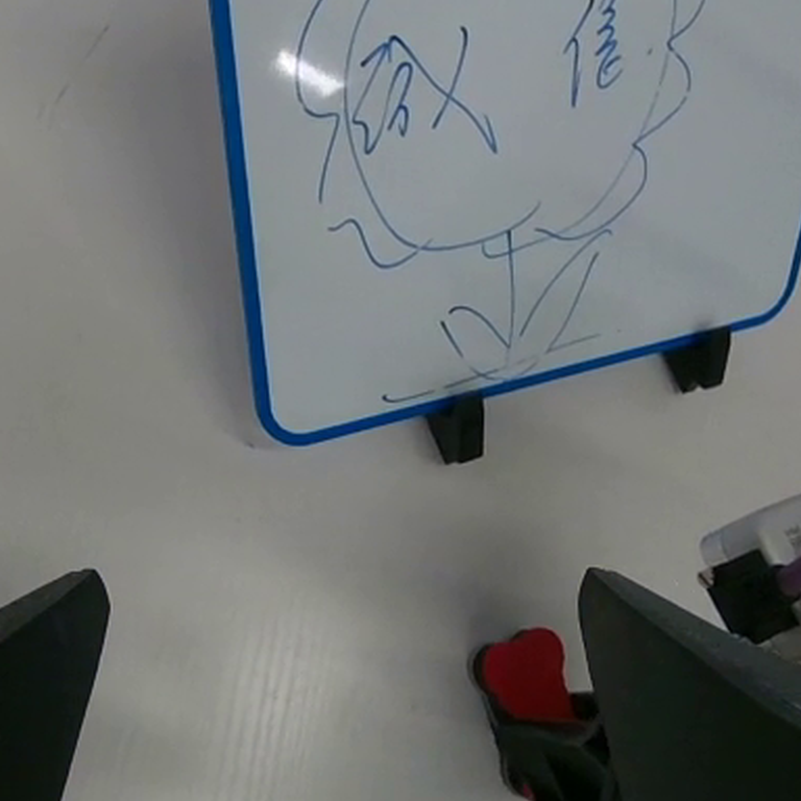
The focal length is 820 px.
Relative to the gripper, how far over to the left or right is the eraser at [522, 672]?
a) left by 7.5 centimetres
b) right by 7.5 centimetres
b

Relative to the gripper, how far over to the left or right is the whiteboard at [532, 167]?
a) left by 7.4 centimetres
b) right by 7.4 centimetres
b

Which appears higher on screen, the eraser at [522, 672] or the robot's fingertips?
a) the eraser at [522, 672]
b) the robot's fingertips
b

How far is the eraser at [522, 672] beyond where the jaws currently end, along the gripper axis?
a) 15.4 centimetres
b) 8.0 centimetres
b

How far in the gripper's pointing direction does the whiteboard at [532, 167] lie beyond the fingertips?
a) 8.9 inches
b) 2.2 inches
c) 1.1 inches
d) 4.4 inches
a

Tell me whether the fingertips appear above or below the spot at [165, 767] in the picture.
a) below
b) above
b

